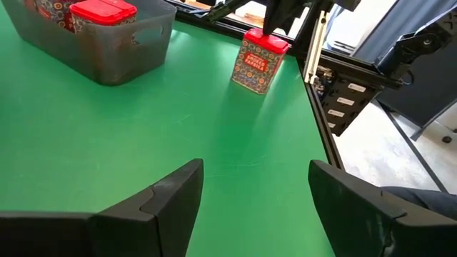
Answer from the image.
* **range to the red box at pixel (264, 48) (meters):** 0.335
* **distance from the red box at pixel (264, 48) to the dark grey plastic tray at pixel (115, 53) (meters):** 0.197
* **object width the red box at pixel (264, 48) (meters):** 0.065
